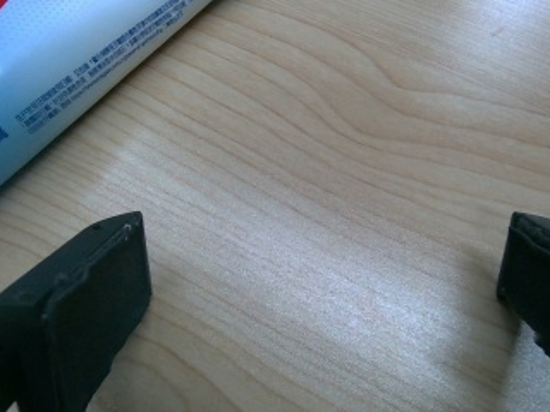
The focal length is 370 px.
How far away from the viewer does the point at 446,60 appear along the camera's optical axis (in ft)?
0.44

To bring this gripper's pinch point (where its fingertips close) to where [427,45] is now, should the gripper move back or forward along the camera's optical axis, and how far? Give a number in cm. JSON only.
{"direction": "forward", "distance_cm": 2.6}

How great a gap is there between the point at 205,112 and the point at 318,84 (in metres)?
0.04

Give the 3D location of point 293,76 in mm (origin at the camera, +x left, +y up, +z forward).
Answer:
(-7, 46, 133)

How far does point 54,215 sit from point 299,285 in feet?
0.25

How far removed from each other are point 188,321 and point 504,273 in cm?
7.8

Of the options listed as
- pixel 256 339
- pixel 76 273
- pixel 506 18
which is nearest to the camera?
pixel 76 273

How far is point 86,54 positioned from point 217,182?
5.4 centimetres

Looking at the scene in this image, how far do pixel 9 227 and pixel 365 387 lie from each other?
4.24 inches

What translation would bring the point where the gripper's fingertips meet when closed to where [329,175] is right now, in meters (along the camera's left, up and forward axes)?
(-0.003, 0.016, 0.002)

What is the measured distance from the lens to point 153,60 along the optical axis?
0.14m

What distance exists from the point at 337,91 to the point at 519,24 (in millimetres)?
81

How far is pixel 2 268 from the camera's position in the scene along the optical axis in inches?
4.14

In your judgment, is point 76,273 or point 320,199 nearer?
point 76,273

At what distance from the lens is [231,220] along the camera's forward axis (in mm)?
109

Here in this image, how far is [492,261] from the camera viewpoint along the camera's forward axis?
10.0cm

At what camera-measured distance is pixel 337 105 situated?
126 mm

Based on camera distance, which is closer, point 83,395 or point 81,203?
point 83,395

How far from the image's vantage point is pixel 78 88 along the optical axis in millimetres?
113

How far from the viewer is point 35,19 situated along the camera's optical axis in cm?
10.6

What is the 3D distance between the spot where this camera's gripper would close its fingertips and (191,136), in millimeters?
51

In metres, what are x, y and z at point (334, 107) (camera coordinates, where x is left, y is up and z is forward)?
(-0.020, 0.034, 0.126)

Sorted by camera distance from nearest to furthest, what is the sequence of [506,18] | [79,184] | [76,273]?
[76,273]
[79,184]
[506,18]

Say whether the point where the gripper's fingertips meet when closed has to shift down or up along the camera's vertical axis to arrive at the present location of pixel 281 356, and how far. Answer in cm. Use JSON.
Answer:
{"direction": "down", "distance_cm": 3.1}

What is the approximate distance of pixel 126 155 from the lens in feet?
0.40

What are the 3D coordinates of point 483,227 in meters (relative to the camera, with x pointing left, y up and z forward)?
(-0.060, -0.006, 0.104)

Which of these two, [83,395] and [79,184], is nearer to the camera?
[83,395]
